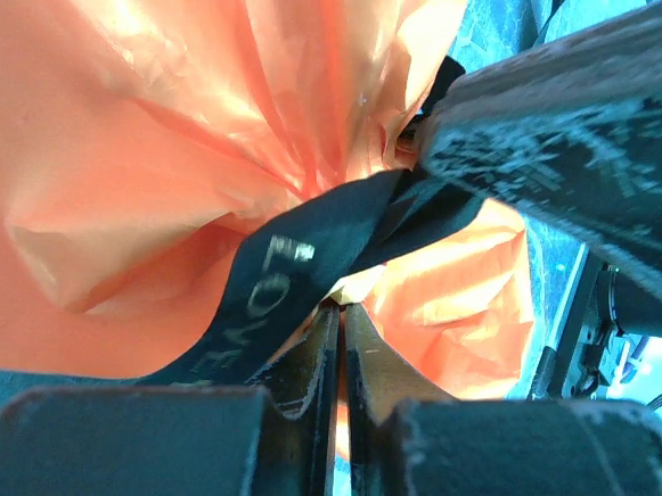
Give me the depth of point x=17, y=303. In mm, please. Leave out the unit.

78

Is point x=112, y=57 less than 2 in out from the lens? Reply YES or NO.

NO

